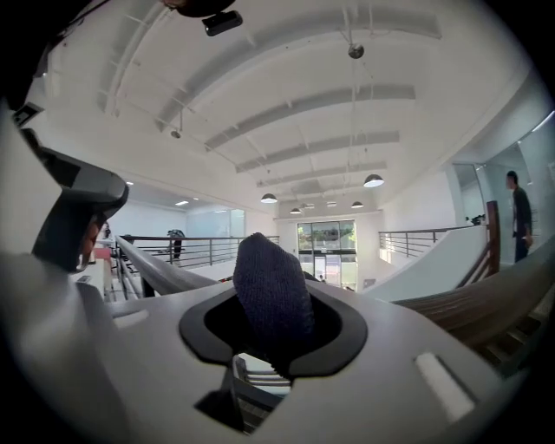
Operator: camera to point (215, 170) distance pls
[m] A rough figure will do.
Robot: 3.85 m.
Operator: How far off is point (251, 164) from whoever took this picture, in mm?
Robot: 4232 mm.
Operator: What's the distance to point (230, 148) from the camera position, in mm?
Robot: 3479 mm.
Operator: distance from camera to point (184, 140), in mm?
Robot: 2671 mm.
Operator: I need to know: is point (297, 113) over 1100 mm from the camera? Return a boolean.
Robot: True
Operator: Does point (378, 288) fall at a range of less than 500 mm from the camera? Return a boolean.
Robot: False
